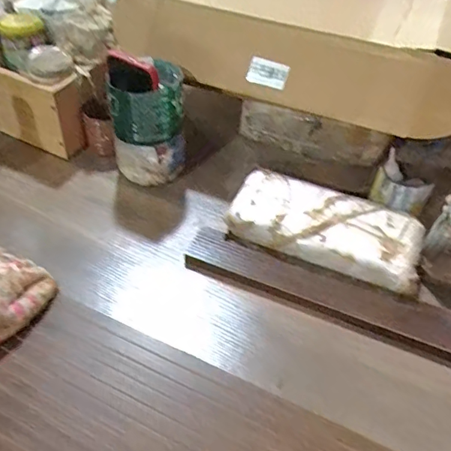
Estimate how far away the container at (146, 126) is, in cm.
66.5
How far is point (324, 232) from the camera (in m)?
0.581
